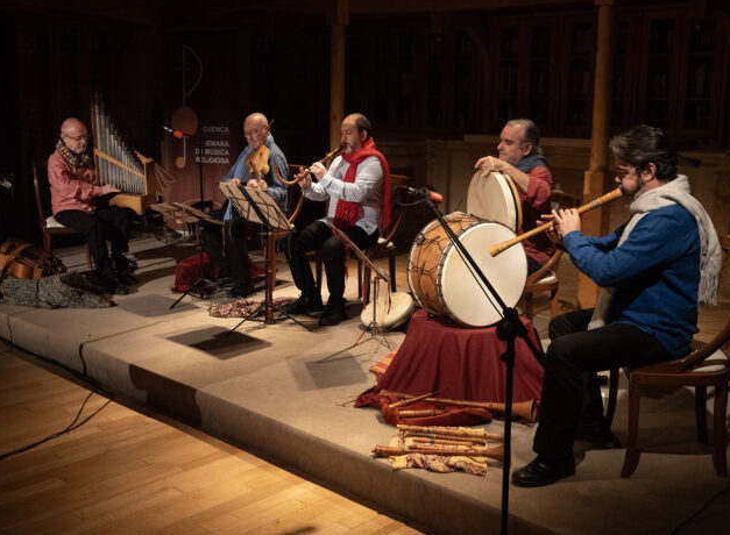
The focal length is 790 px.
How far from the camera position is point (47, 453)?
3710 millimetres

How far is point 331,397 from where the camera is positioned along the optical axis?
3.90m

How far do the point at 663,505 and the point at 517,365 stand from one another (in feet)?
3.13

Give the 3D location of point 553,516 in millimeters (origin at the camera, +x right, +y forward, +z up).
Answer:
(650, 2752, -861)

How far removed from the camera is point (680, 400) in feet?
12.6

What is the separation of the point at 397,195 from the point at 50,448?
3953 mm

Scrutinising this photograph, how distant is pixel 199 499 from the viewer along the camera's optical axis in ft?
10.7

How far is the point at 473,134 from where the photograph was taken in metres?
8.53

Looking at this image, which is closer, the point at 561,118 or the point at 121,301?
the point at 121,301

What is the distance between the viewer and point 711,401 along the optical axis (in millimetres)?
3830

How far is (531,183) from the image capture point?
4.25 meters

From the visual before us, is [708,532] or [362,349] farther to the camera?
[362,349]

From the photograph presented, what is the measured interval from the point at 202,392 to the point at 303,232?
159 cm

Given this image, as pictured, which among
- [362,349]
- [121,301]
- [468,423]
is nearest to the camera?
[468,423]

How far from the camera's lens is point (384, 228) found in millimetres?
5232

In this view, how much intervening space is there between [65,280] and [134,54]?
145 inches

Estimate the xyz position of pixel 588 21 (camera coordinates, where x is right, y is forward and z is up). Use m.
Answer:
(2.31, 8.17, 2.54)

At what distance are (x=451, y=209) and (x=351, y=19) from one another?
261 cm

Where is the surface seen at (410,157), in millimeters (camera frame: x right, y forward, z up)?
(483, 8431, 1169)

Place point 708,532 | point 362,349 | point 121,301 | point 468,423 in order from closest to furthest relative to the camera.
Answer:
point 708,532, point 468,423, point 362,349, point 121,301

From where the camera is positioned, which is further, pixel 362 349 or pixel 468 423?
pixel 362 349

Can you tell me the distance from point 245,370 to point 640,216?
230 cm

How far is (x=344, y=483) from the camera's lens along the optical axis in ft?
11.1
